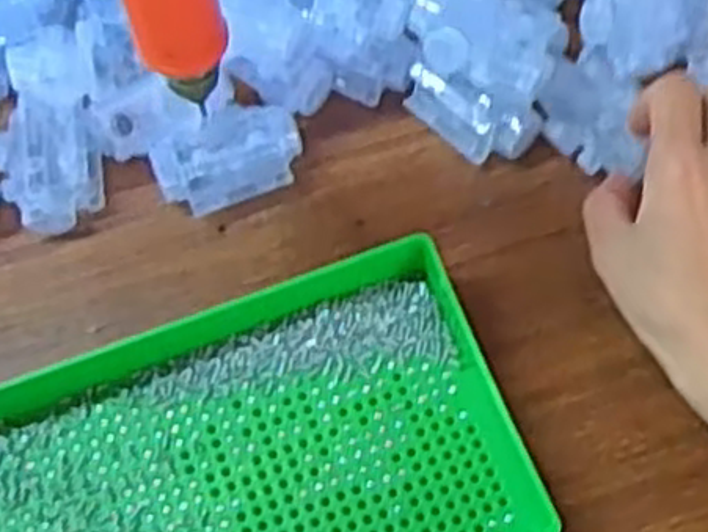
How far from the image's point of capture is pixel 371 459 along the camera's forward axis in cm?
46.5

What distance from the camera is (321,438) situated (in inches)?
18.48

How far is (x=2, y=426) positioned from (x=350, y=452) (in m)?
0.149

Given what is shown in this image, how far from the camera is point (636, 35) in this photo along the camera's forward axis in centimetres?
52.5

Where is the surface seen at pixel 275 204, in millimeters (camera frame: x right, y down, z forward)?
(-37, -28, 536)

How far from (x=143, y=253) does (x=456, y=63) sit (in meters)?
0.170

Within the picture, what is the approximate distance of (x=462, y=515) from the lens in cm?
45.1

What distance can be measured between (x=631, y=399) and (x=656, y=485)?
0.041 metres

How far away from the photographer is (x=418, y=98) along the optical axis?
0.553m

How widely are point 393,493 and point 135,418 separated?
117 millimetres

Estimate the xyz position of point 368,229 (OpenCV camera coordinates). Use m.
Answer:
(0.007, -0.016, 0.531)

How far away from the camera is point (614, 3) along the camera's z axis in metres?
0.526

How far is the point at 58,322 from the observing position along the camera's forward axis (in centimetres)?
51.2

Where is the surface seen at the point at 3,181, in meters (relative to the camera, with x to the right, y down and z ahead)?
(-0.163, -0.038, 0.528)

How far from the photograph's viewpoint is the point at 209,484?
46.2 cm

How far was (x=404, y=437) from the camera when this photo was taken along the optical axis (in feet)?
1.538
